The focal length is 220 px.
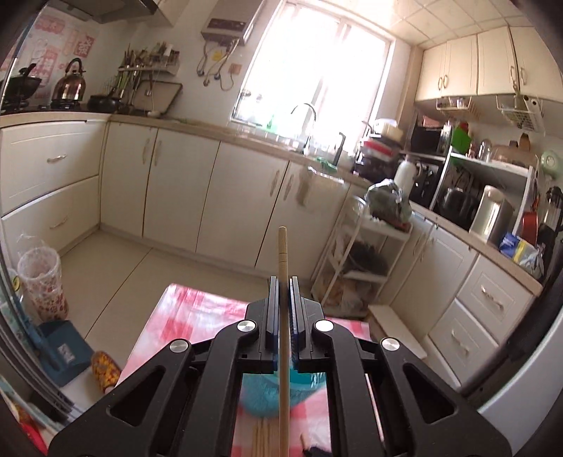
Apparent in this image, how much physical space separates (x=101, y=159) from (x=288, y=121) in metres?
1.367

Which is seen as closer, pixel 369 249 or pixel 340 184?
pixel 340 184

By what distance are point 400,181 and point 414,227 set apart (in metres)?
0.341

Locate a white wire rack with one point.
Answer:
(355, 267)

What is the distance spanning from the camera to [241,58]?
1.255 metres

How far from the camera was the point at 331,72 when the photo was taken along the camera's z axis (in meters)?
1.422

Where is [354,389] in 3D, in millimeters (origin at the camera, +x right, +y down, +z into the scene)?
(21, 46, 47)

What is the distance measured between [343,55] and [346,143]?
32.60 inches

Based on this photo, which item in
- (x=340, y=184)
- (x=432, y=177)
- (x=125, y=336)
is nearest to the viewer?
(x=125, y=336)

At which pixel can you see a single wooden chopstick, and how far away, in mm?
(282, 253), 141 mm

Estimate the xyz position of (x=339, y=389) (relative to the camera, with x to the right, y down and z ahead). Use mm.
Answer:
(17, 47, 48)

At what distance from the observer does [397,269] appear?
1.106 meters

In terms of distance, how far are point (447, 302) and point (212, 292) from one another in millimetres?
1175

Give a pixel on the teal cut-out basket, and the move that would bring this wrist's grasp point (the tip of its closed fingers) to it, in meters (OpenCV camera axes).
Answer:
[260, 397], offset (-0.024, 0.180, 0.082)

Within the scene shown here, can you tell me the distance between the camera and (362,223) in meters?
0.971

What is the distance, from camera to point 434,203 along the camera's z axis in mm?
1106

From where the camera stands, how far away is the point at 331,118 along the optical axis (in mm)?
1573

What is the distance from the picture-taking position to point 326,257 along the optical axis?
1270mm

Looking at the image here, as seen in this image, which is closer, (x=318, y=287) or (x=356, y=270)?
(x=356, y=270)

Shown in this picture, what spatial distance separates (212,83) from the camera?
4.289 ft
